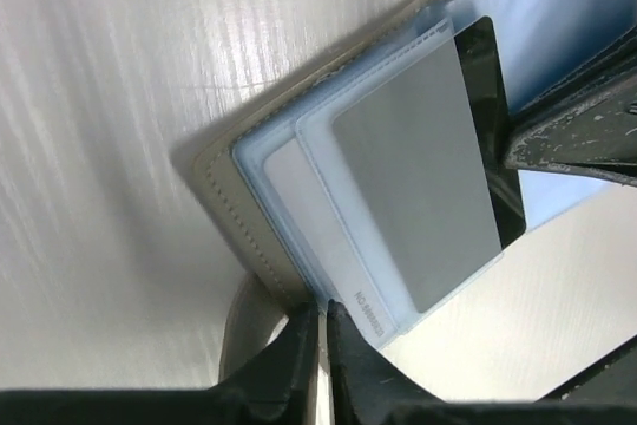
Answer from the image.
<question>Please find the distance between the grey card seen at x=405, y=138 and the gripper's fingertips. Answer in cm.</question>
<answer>6.0</answer>
